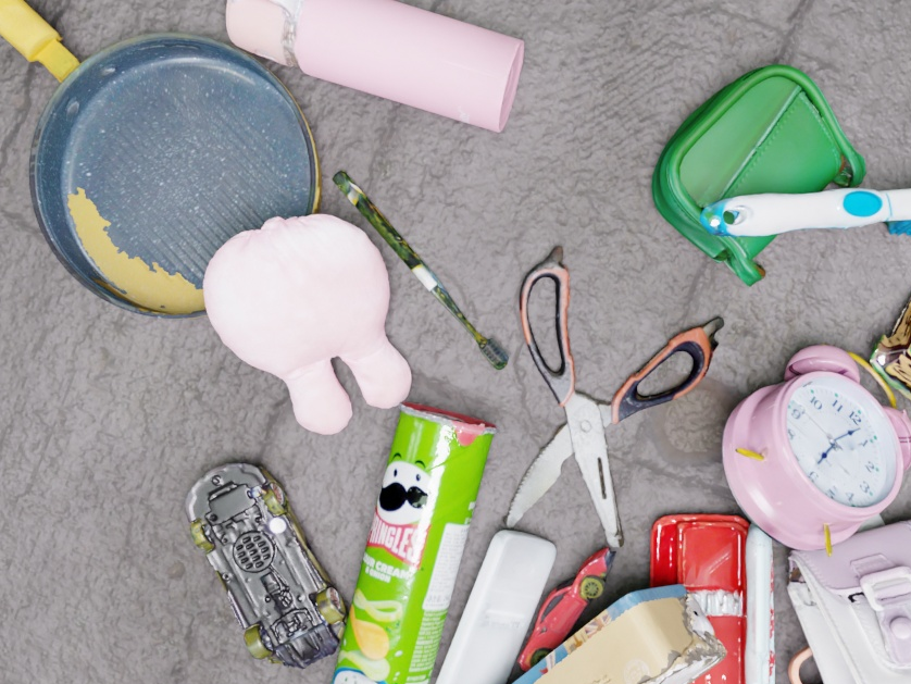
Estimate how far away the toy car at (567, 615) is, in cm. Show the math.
Edges: (610, 548), (518, 667)
Actual span ≈ 10.9 cm
Span in the image = sqrt((610 - 518)^2 + (667 - 548)^2) = 150 px
Focal length ≈ 1000 px
Depth = focal length * actual span / span in the image = 1000 * 10.9 / 150 = 72.7 cm
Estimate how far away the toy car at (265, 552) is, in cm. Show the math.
Edges: (214, 467), (313, 663)
Actual span ≈ 15.8 cm
Span in the image = sqrt((313 - 214)^2 + (663 - 467)^2) = 220 px
Depth = focal length * actual span / span in the image = 1000 * 15.8 / 220 = 71.8 cm
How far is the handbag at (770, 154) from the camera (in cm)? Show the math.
Edges: (681, 234), (823, 96)
Actual span ≈ 14.1 cm
Span in the image = sqrt((823 - 681)^2 + (234 - 96)^2) = 198 px
Depth = focal length * actual span / span in the image = 1000 * 14.1 / 198 = 71.2 cm
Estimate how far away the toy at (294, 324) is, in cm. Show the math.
Edges: (247, 230), (337, 433)
Actual span ≈ 15.4 cm
Span in the image = sqrt((337 - 247)^2 + (433 - 230)^2) = 222 px
Depth = focal length * actual span / span in the image = 1000 * 15.4 / 222 = 69.4 cm
